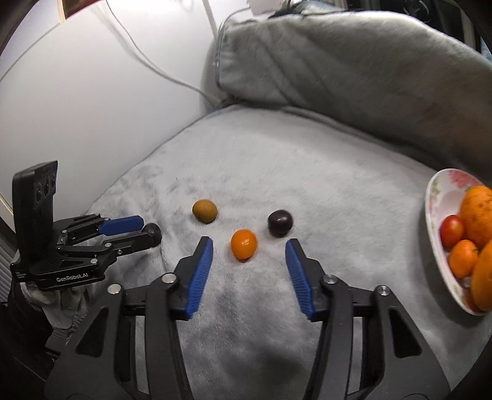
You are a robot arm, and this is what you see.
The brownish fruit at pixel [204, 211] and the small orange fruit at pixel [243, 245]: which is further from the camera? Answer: brownish fruit
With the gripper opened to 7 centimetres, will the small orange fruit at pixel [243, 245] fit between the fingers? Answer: yes
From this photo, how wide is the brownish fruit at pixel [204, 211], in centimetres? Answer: 2.6
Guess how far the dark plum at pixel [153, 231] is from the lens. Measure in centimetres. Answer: 19.5
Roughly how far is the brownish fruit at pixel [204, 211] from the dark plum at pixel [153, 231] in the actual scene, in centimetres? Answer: 6.6
